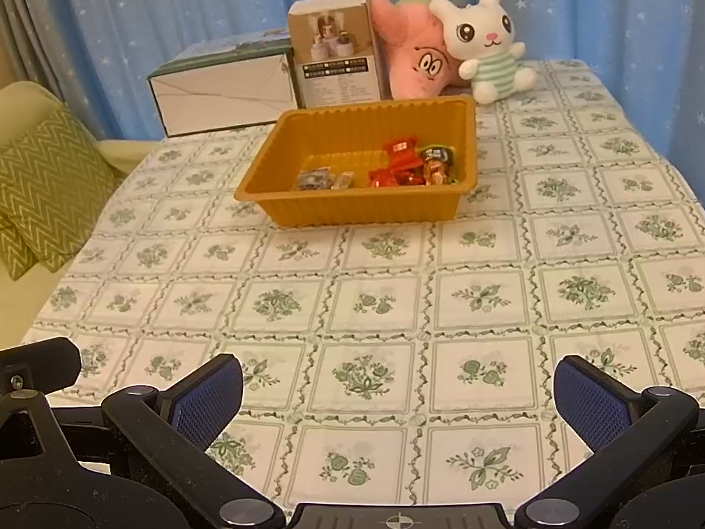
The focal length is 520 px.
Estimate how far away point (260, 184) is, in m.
0.624
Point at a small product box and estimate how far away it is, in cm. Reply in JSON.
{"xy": [334, 54], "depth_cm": 82.2}
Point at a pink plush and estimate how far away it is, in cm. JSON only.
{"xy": [414, 54], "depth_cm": 82.1}
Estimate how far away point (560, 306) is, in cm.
46.6
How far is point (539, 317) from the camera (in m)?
0.459
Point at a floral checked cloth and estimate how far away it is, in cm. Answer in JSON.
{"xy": [470, 298], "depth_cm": 49.1}
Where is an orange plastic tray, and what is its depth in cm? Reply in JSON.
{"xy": [359, 204], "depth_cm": 57.5}
